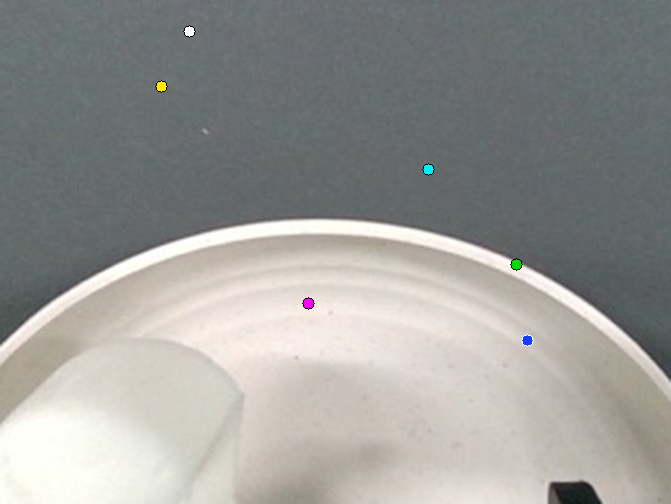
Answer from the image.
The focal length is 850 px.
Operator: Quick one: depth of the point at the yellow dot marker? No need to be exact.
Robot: 20 centimetres.
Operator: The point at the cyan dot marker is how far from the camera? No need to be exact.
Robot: 21 centimetres.
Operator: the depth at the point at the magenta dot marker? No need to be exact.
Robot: 21 centimetres.
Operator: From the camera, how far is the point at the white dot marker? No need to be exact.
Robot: 20 centimetres.
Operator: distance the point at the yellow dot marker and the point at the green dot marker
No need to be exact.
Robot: 9 centimetres.
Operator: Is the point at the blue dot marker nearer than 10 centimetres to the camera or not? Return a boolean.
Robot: False
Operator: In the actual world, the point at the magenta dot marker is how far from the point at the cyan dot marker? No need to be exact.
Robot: 4 centimetres.
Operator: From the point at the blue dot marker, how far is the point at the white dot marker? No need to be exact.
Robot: 11 centimetres.
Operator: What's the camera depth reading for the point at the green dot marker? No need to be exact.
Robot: 20 centimetres.
